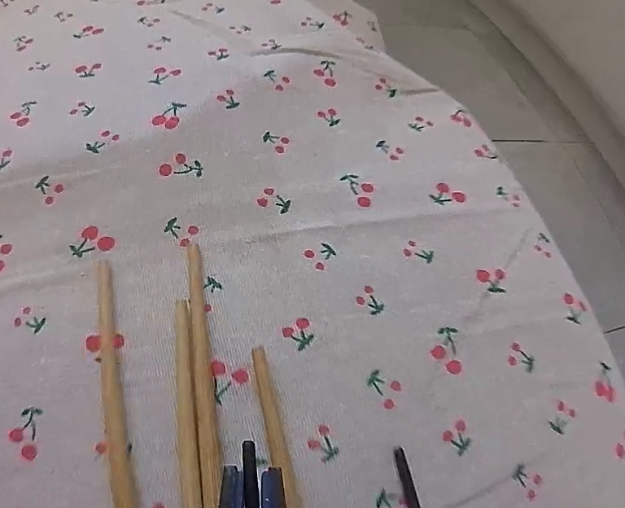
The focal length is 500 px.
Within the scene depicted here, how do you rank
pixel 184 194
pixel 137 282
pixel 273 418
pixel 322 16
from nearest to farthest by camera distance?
1. pixel 273 418
2. pixel 137 282
3. pixel 184 194
4. pixel 322 16

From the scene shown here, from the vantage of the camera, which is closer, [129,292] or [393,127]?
[129,292]

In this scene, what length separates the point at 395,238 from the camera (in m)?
0.202

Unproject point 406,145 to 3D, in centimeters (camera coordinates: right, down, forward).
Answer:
(4.5, -5.3, 23.6)

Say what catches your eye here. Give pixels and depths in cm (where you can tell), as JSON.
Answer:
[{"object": "loose wooden chopsticks", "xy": [114, 400], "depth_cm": 14.8}, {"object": "black chopstick", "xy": [250, 453]}]

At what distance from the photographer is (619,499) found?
0.154 meters

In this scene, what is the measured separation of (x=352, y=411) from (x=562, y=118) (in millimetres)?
760

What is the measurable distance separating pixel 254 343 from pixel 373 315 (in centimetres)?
4.5

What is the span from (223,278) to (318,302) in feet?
0.116

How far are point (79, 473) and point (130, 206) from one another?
10.3 cm

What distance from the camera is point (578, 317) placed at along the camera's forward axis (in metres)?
0.197

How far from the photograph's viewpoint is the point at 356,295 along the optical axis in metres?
0.185

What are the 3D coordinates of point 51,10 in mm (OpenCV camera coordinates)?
(-159, -169, 268)

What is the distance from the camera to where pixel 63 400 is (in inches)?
5.78

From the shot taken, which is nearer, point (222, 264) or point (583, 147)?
point (222, 264)

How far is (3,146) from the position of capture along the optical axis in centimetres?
19.5

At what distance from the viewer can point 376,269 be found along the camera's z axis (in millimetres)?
192

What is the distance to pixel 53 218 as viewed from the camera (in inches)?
7.20
